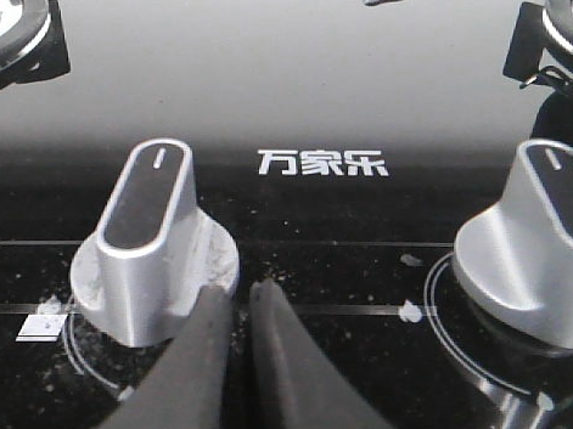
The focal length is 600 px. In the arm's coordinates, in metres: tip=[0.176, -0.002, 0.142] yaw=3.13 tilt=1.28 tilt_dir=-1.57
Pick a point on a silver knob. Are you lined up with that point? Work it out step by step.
Silver knob: pixel (152, 237)
Spot straight below the gripper: (240, 421)
Gap right in the picture ~ -0.018 m
Gap up in the picture ~ 0.019 m
Picture right, in the arm's axes = (cos(yaw), sin(yaw)) = (cos(3.13), sin(3.13)) = (-1.000, 0.012)
Picture up, in the arm's axes = (-sin(yaw), cos(yaw)) = (-0.012, -1.000)
Move = gap right * picture right + gap up * picture up = -0.018 * (-1.000, 0.012) + 0.019 * (-0.012, -1.000) = (0.018, -0.019) m
Target = tip + move = (0.176, -0.002) + (0.018, -0.019) = (0.194, -0.021) m
Distance to move = sqrt(0.018**2 + (-0.019)**2) = 0.026 m
Lined up (within 0.02 m)? 0.026 >= 0.02, so no
